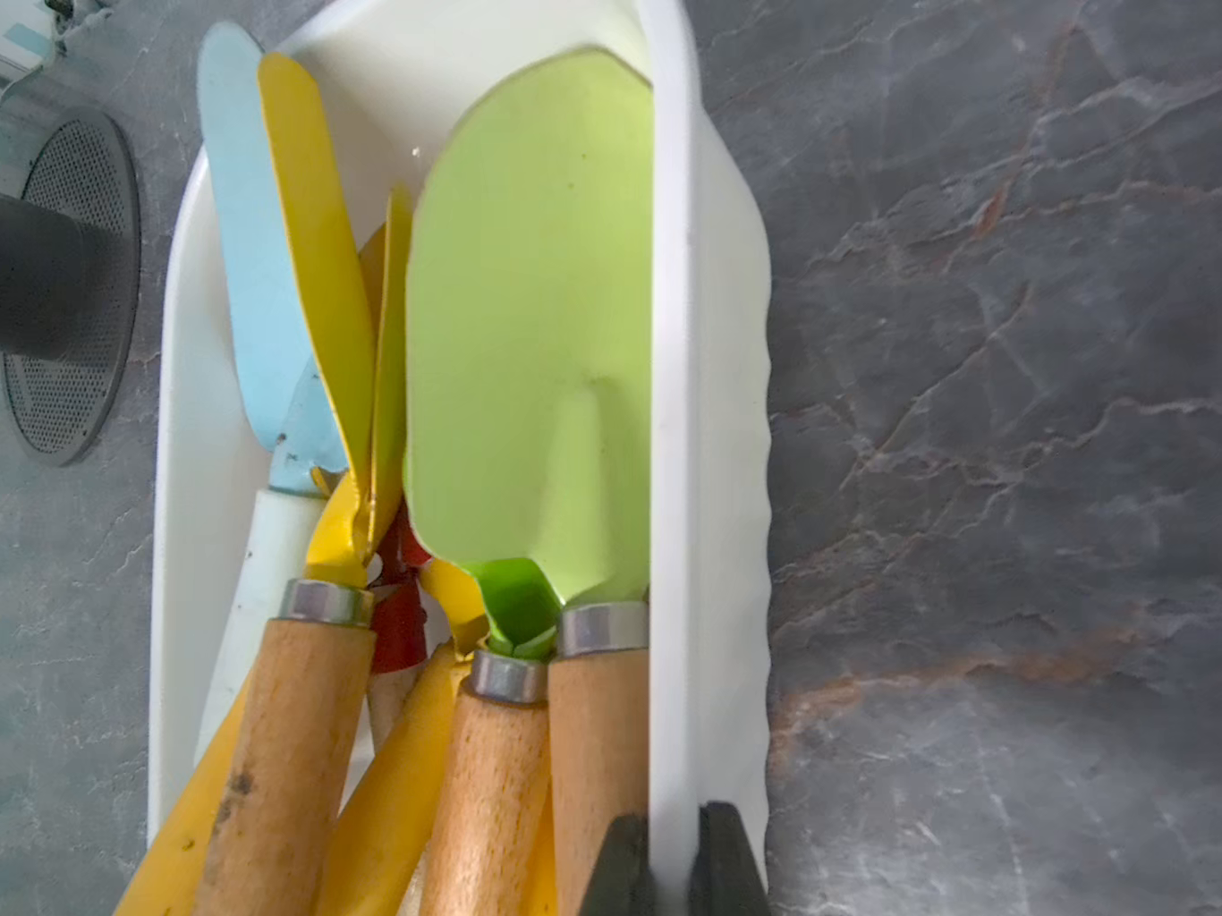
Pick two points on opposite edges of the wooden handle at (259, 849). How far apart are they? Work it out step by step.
Physical span ≈ 2.2 cm
Endpoints: (211, 839), (322, 864)
Apparent span = √((322 - 211)² + (864 - 839)²) = 114 px
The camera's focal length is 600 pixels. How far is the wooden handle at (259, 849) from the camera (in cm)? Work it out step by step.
Distance = focal length · physical span / apparent span = 600 · 2.2 / 114 = 11.6 cm
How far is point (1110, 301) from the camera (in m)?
0.117
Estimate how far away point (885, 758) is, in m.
0.136
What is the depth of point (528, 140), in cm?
10.8
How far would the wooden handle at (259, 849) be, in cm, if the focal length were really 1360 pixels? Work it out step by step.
Distance = focal length · physical span / apparent span = 1360 · 2.2 / 114 = 26.2 cm
